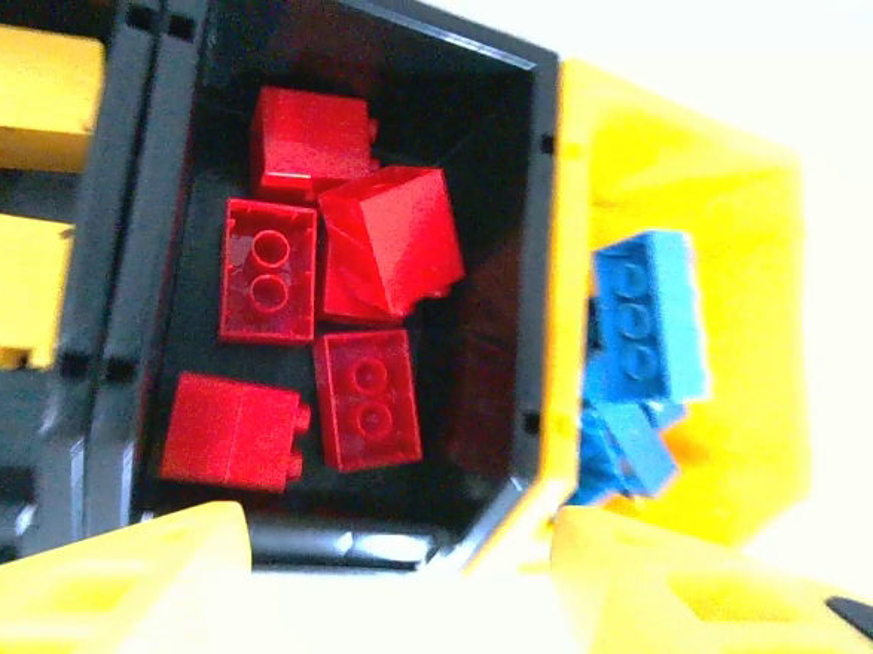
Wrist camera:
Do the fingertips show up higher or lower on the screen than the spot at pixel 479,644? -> In the picture, the fingertips appear higher than the spot at pixel 479,644.
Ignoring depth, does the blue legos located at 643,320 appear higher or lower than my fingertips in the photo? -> In the photo, the blue legos located at 643,320 appears higher than the fingertips.
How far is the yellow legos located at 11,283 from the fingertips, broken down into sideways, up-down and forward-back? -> Looks like 11.3 cm left, 0.9 cm up and 8.4 cm forward.
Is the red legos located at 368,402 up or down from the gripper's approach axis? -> In the gripper's own frame, pointing straight at the red legos located at 368,402 requires the gripper to move down.
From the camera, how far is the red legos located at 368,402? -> The red legos located at 368,402 sits about 21.1 cm away.
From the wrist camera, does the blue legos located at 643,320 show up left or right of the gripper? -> right
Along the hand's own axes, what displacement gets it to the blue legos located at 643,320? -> The TCP reaches the blue legos located at 643,320 after a tool-frame translation of 9.0 cm right, 2.4 cm down and 13.0 cm forward.
